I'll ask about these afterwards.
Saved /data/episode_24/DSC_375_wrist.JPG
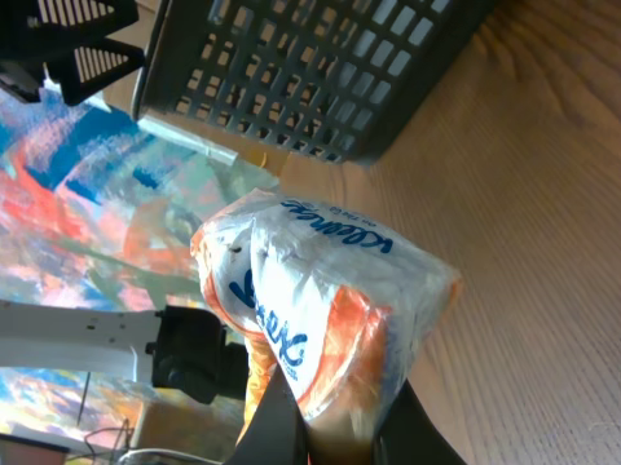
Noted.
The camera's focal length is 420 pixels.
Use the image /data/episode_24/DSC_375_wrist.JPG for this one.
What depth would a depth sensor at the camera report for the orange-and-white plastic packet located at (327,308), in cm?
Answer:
6.9 centimeters
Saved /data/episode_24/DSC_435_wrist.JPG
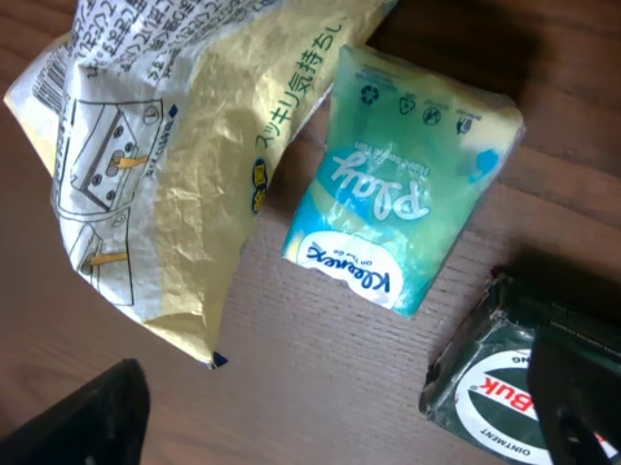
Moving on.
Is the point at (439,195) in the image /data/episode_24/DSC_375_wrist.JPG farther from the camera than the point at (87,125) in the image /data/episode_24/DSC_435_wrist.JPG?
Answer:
yes
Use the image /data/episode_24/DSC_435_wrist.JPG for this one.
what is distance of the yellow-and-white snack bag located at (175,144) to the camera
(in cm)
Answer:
10.8 centimeters
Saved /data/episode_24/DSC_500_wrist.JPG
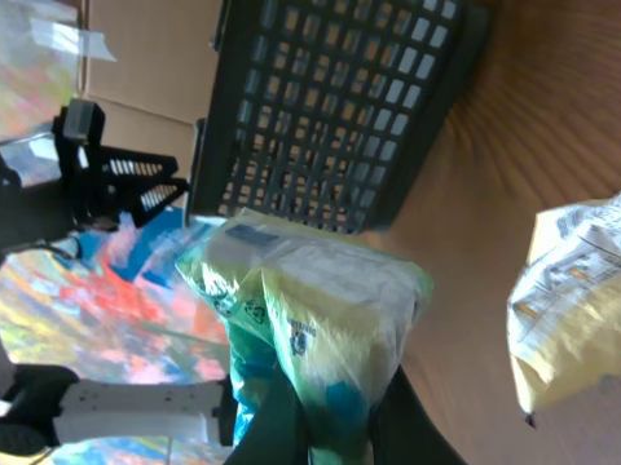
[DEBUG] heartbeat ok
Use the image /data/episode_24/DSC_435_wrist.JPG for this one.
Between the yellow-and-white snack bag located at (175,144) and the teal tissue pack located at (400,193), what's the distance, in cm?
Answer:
6.1 centimeters
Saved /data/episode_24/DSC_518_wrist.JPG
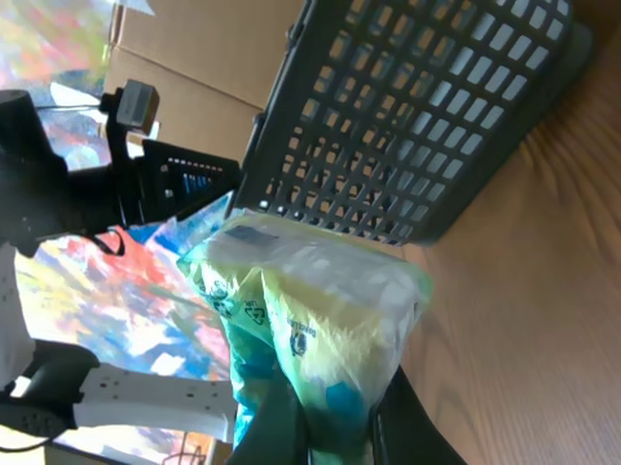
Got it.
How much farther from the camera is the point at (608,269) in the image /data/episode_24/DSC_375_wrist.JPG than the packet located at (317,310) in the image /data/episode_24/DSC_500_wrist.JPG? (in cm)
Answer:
14.0 centimeters
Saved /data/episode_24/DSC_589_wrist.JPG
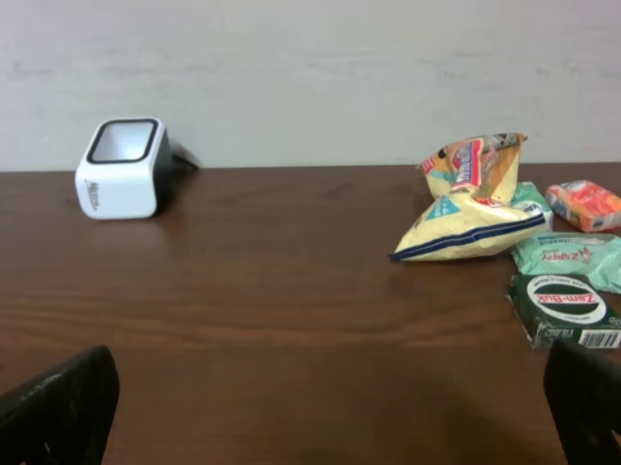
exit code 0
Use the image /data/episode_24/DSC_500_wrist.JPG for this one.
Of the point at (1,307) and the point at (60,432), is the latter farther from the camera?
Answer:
no
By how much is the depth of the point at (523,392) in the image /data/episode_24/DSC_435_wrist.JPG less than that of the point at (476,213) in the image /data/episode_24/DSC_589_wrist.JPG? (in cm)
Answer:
22.1 centimeters
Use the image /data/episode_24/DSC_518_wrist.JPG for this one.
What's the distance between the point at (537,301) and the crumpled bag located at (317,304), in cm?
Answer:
34.5 centimeters
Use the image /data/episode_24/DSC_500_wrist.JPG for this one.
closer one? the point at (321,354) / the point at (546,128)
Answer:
the point at (321,354)
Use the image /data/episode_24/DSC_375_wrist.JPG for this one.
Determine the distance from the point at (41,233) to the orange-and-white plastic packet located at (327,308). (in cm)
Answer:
121.0 centimeters
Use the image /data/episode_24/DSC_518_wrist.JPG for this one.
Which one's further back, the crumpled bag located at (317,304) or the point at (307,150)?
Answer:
the point at (307,150)
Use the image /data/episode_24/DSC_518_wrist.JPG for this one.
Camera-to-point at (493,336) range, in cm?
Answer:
39.5 centimeters
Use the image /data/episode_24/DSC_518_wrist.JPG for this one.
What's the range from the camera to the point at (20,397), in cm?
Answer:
49.2 centimeters
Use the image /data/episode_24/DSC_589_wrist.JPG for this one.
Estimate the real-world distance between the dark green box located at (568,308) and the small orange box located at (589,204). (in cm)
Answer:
22.9 centimeters
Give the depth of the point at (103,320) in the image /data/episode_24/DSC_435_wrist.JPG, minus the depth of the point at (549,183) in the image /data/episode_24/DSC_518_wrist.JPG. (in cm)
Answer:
-14.3 centimeters
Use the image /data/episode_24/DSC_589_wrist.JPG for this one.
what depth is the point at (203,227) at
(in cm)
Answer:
48.2 centimeters
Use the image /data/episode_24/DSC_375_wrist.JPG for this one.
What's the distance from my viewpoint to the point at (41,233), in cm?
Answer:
107.2 centimeters
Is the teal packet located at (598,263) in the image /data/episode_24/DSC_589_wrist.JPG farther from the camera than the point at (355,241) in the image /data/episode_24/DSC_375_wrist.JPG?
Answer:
yes
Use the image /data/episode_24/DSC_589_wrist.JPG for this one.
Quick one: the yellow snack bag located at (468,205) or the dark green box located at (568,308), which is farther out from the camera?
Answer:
the yellow snack bag
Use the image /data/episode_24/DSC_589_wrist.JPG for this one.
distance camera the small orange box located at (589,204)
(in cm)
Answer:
47.1 centimeters
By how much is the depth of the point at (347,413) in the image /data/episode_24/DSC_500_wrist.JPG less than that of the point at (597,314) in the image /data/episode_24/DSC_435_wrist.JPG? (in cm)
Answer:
7.5 centimeters
